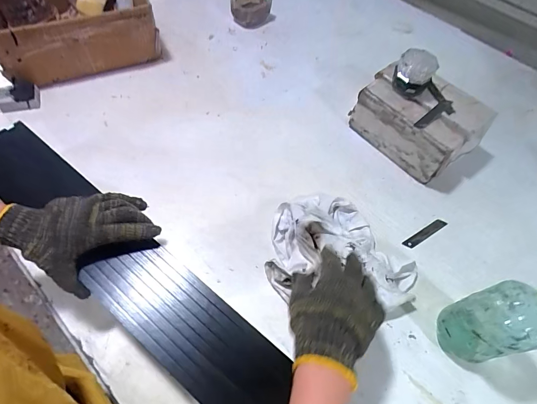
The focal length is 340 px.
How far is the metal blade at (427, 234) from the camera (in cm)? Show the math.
Edge pixels: (405, 246), (443, 220)
Real span ≈ 8.2 cm
Apparent span = √((443 - 405)² + (246 - 220)²) = 46 px
Distance = focal length · real span / apparent span = 340 · 8.2 / 46 = 60.6 cm
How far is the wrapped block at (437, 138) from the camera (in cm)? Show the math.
Edge pixels: (375, 74), (474, 148)
Real span ≈ 24.3 cm
Apparent span = √((474 - 375)² + (148 - 74)²) = 124 px
Distance = focal length · real span / apparent span = 340 · 24.3 / 124 = 66.6 cm
